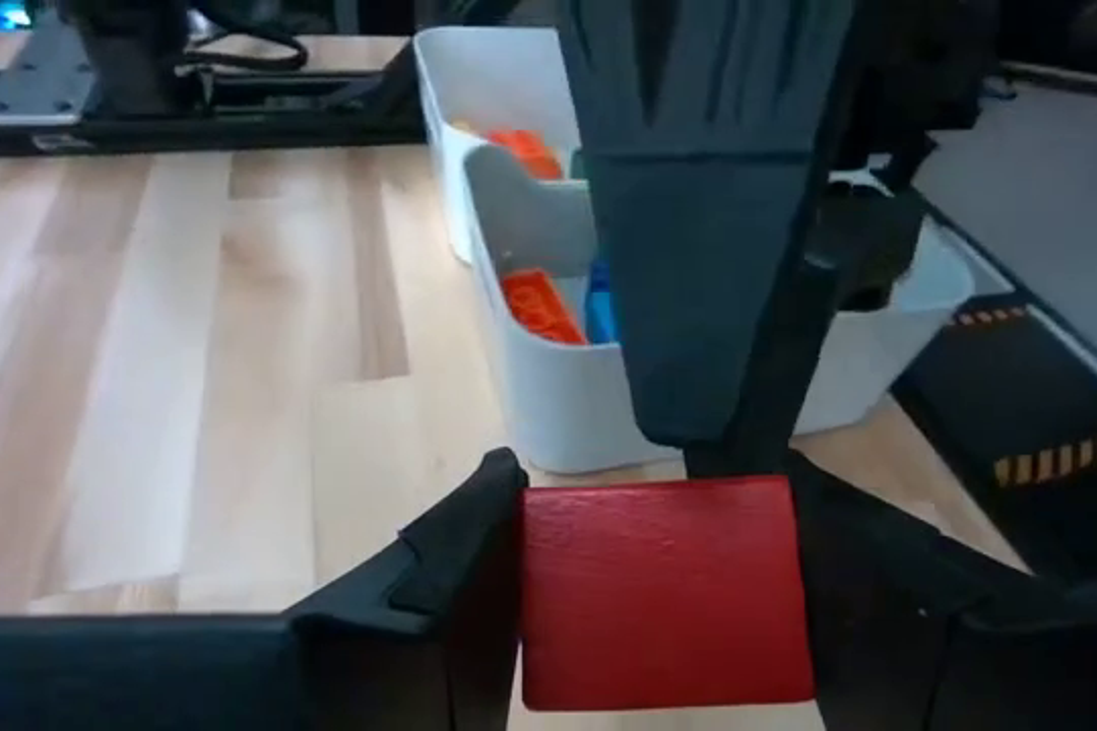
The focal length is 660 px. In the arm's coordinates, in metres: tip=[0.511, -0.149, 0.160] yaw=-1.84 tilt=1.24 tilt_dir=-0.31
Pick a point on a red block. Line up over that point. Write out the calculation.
Red block: pixel (669, 591)
Where the gripper would land: (643, 486)
Offset right in the picture ≈ -0.001 m
Offset up in the picture ≈ -0.027 m
Picture right, in the arm's axes = (cos(yaw), sin(yaw)) = (cos(-1.84), sin(-1.84)) = (-0.266, -0.964)
Picture up, in the arm's axes = (-sin(yaw), cos(yaw)) = (0.964, -0.266)
Move = offset right · picture right + offset up · picture up = -0.001 · (-0.266, -0.964) + (-0.027) · (0.964, -0.266) = (-0.026, 0.008) m
Goal = tip + move = (0.511, -0.149) + (-0.026, 0.008) = (0.485, -0.141) m
Distance to move = √((-0.026)² + 0.008²) = 0.027 m
Lined up already (within 0.02 m)? 0.027 ≥ 0.02, so no
